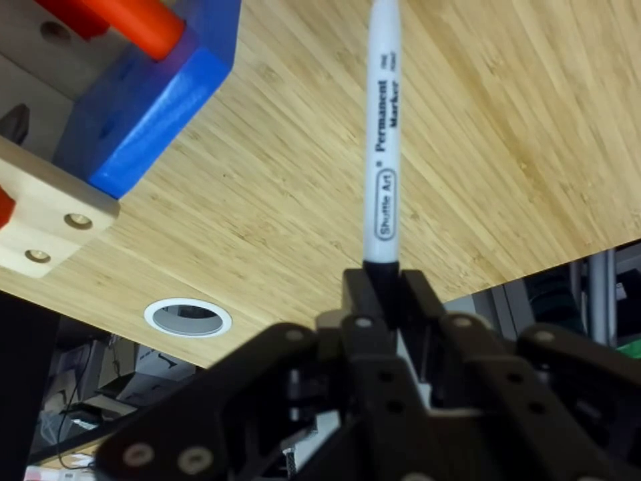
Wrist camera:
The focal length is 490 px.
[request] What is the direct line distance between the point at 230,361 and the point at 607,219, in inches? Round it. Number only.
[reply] 15
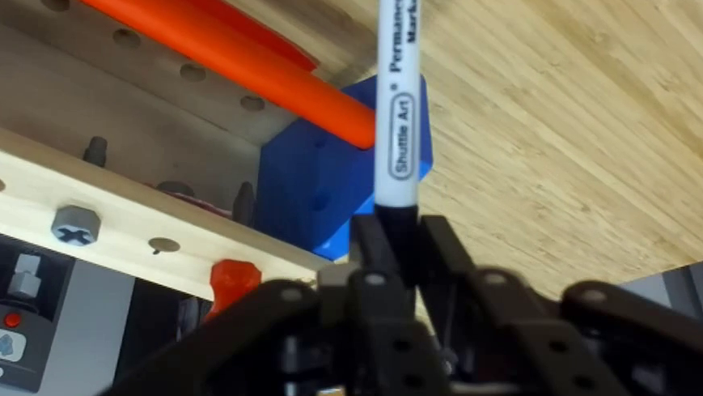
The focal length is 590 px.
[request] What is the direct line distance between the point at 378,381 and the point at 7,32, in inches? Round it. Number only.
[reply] 12
